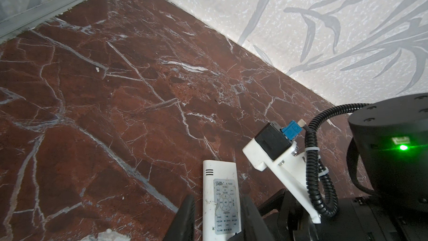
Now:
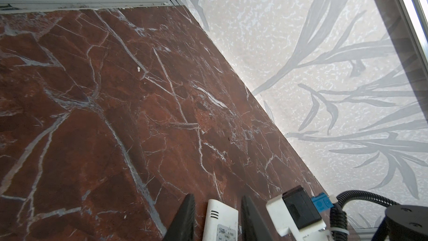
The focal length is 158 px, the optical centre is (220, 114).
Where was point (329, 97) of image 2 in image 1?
[324, 9]
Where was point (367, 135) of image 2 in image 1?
[381, 36]
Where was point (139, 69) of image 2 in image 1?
[98, 69]
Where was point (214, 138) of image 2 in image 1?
[198, 105]
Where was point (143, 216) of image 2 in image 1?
[140, 193]
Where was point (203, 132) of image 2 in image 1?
[184, 103]
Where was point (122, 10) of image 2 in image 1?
[61, 16]
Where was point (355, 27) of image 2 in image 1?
out of view
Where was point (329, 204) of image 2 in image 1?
[298, 128]
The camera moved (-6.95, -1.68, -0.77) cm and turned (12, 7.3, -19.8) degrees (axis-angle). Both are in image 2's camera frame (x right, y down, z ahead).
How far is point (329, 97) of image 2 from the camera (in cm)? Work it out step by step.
Match in image 1: (324, 9)
Lens distortion: small, but non-square pixels can throw off triangulation
Depth: about 49.9 cm
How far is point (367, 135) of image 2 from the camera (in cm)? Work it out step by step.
Match in image 1: (381, 36)
Lens distortion: small, but non-square pixels can throw off triangulation
Depth: about 52.4 cm
